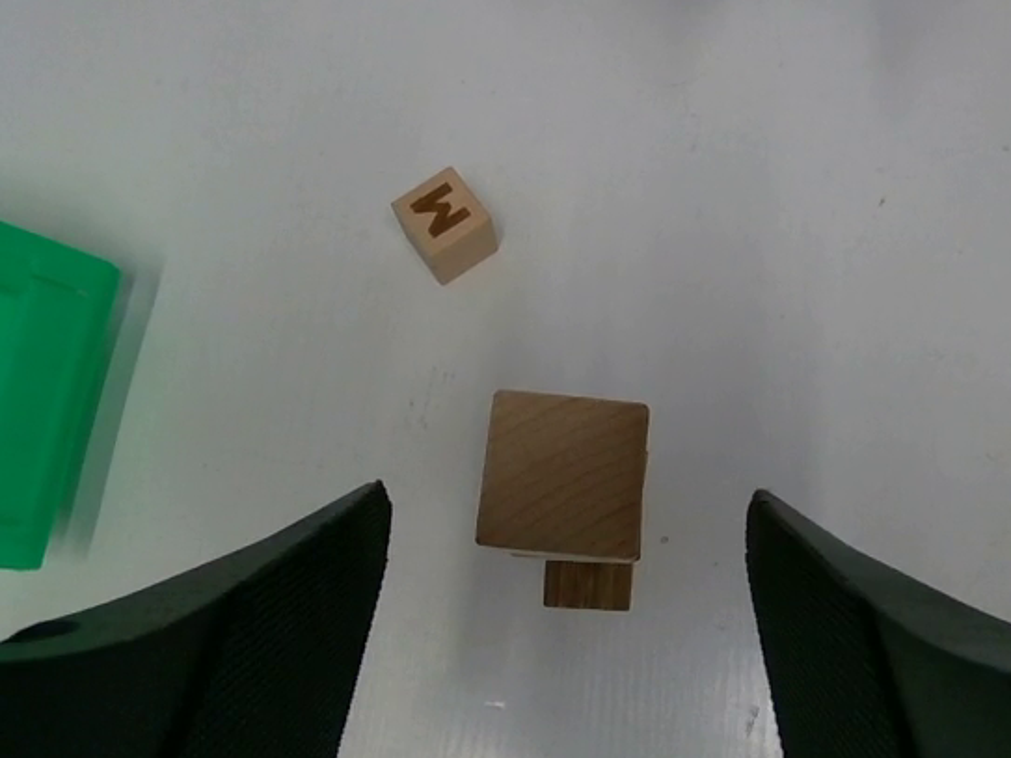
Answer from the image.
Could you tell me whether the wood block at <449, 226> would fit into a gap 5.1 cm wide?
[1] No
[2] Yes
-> [2] Yes
